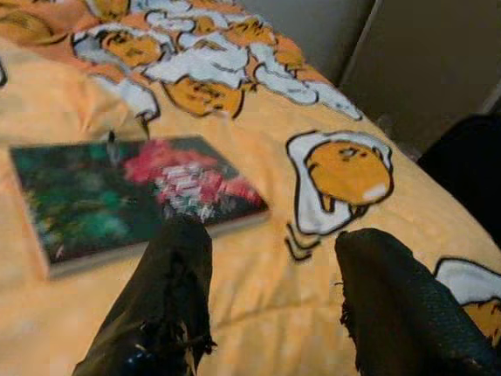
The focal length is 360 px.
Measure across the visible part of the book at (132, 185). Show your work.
Physical size ≈ 20.4 cm
Opposite edges: (28, 213), (228, 161)
Size in pixels = √((228 − 28)² + (213 − 161)²) = 207 px
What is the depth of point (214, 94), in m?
0.53
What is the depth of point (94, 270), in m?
0.25
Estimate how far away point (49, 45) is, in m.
0.54
